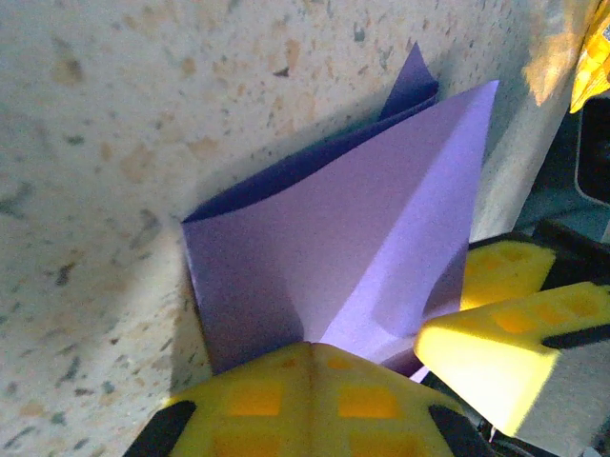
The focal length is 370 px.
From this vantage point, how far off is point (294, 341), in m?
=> Approx. 0.085 meters.
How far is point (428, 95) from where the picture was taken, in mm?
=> Approx. 97 millimeters.
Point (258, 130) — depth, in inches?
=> Approx. 2.2 inches.
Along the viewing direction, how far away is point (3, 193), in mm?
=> Approx. 33 millimeters.
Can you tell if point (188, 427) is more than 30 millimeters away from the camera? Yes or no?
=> Yes.
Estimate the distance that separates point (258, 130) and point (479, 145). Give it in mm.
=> Approx. 76 millimeters.
